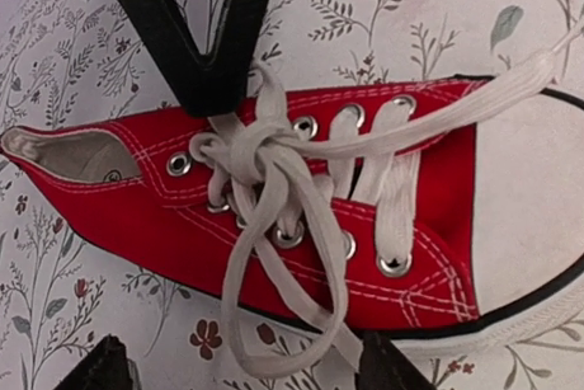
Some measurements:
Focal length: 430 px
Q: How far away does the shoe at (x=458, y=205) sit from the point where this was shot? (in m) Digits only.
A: 0.104
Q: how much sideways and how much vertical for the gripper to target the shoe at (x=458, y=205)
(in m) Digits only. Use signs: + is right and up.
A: (0.057, 0.027)
